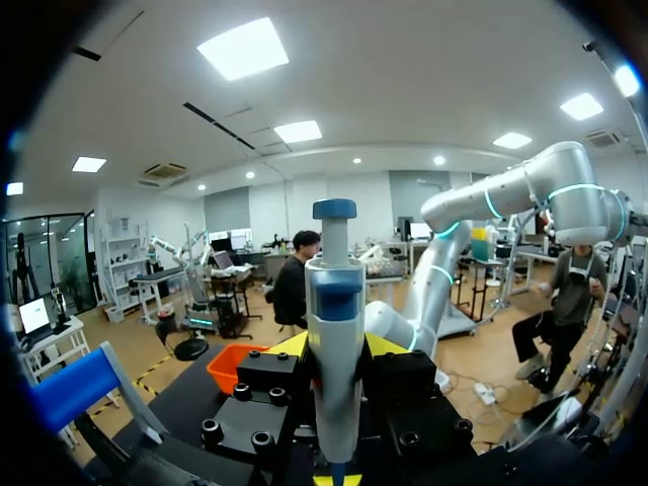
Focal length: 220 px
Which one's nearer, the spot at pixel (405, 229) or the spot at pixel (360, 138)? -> That would be the spot at pixel (360, 138).
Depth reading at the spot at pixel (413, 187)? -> Approximately 16.5ft.
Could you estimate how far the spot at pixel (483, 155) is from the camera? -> The spot at pixel (483, 155) sits about 11.0ft away.
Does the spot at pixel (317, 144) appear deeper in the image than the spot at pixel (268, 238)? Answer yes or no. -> no
